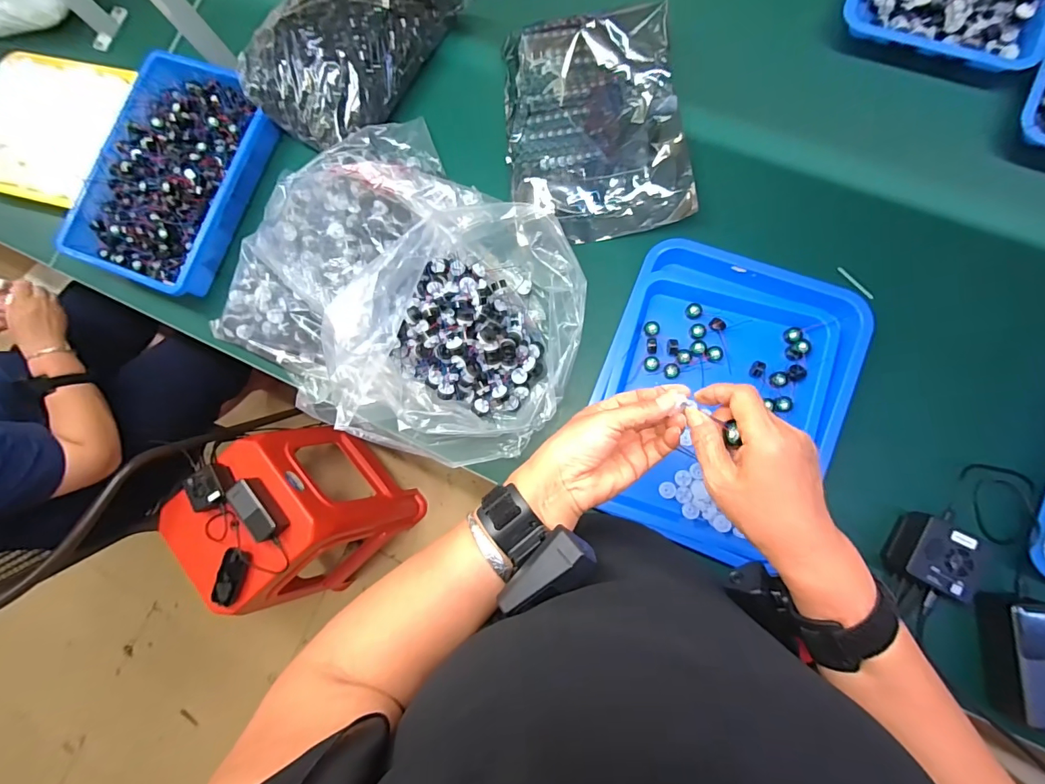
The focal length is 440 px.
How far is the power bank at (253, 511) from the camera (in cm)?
91.3
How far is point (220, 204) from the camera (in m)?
0.680
